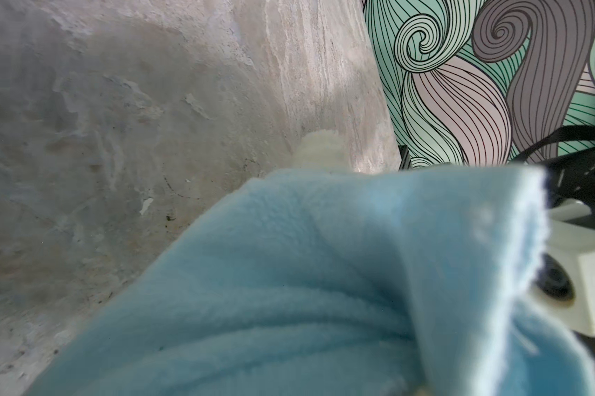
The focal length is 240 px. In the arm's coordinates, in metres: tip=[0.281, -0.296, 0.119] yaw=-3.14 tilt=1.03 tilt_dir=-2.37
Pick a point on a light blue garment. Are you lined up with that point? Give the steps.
Light blue garment: pixel (386, 319)
Going straight down, the gripper lands at: (178, 289)
Offset right in the picture ≈ -0.009 m (measured parallel to the ground, though from here the point appears right of the landing spot)
Offset up in the picture ≈ 0.012 m (measured parallel to the ground, though from here the point appears below the landing spot)
Picture right, in the arm's axes = (cos(yaw), sin(yaw)) = (cos(-3.14), sin(-3.14)) = (-1.000, -0.002)
Picture up, in the arm's axes = (-sin(yaw), cos(yaw)) = (0.002, -1.000)
Move = offset right * picture right + offset up * picture up = -0.009 * (-1.000, -0.002) + 0.012 * (0.002, -1.000) = (0.009, -0.012) m
New position = tip + move = (0.281, -0.296) + (0.009, -0.012) = (0.290, -0.308) m
Distance to move = sqrt(0.009^2 + (-0.012)^2) = 0.015 m
Lined up (within 0.02 m)? 0.015 < 0.02, so yes
